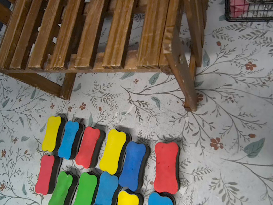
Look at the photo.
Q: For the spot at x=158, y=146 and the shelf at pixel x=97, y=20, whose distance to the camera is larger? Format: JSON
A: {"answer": "spot at x=158, y=146"}
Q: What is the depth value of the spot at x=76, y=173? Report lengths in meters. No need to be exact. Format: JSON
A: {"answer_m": 0.35}
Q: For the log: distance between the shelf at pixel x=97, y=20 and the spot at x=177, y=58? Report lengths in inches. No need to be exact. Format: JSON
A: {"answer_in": 5}
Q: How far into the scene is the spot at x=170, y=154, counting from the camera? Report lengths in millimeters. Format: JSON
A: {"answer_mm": 258}
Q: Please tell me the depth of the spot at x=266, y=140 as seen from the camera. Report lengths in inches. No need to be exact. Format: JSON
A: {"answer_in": 9}
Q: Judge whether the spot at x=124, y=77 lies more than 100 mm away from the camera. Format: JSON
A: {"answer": true}
